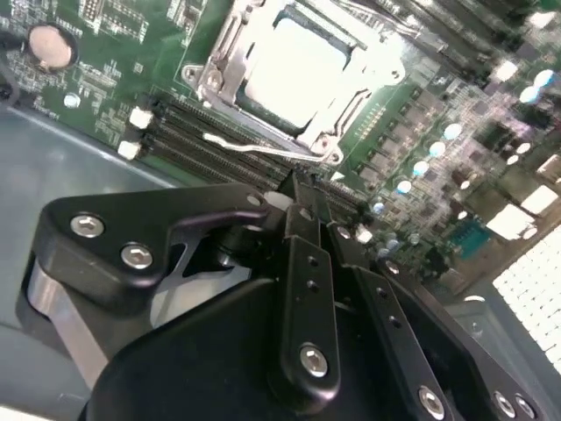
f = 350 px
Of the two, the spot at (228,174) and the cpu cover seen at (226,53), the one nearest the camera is the cpu cover seen at (226,53).
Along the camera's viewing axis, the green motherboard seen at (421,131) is 8 in out.
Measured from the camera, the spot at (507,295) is 8 in away.
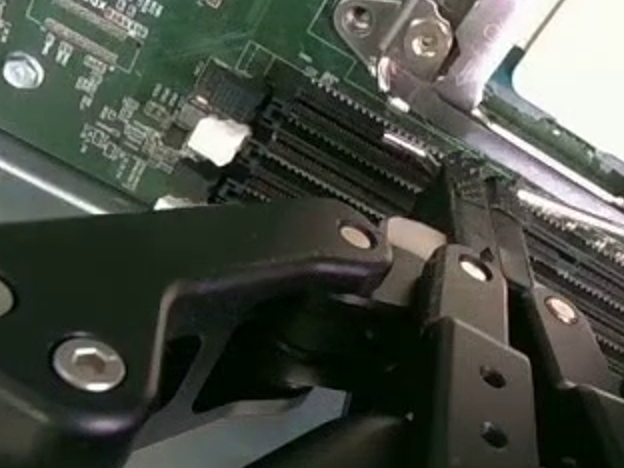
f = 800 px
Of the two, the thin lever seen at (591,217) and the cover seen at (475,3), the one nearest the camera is the cover.
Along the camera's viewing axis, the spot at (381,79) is 6 in out.
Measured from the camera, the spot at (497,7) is 5 in away.
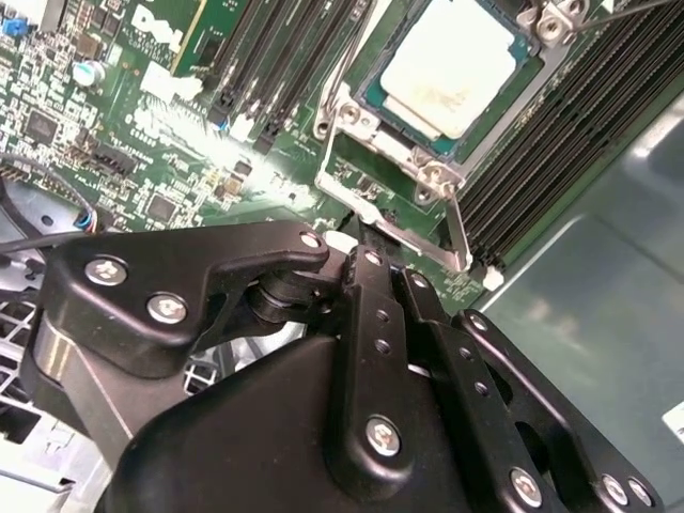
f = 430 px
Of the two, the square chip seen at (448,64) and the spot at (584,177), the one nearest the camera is the square chip seen at (448,64).
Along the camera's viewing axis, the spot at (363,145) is 7 in out.
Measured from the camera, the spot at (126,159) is 7 in away.
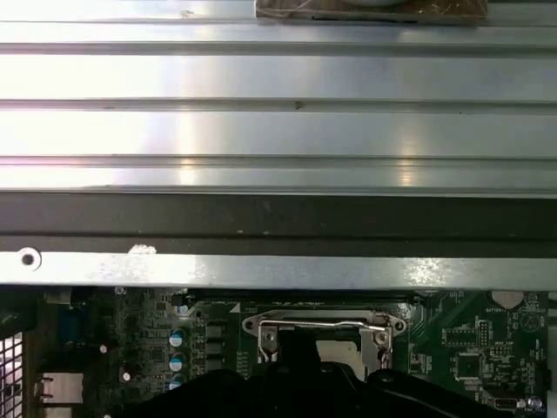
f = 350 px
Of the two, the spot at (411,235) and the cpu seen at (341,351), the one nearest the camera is the spot at (411,235).
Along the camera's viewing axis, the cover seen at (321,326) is 8 in out.
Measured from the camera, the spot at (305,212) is 3 in away.
